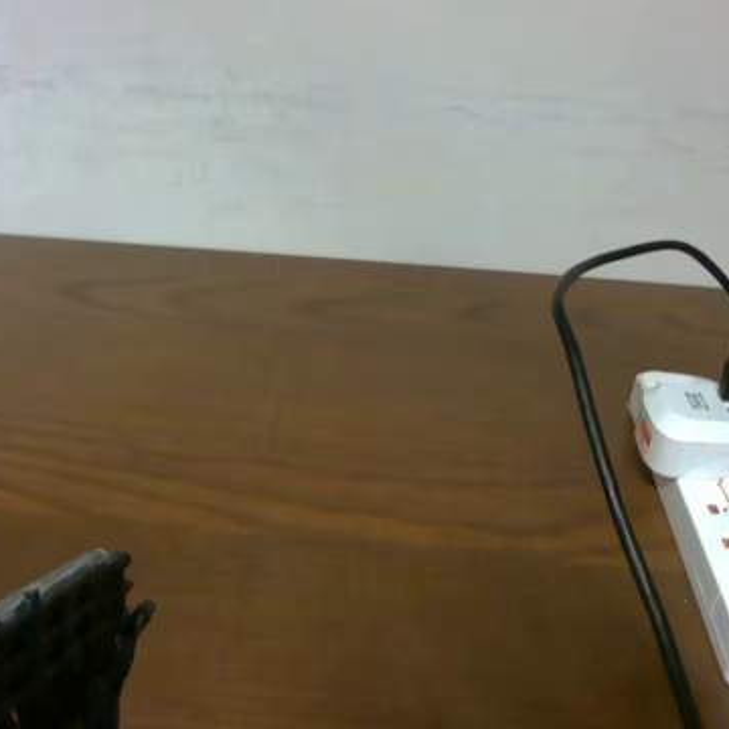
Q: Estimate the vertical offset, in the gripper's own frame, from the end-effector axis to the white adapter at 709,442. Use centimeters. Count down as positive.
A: +10.2
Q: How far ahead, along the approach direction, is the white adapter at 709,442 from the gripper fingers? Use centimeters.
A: 21.2
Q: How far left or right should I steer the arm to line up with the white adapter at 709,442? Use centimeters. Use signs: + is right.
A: +13.6
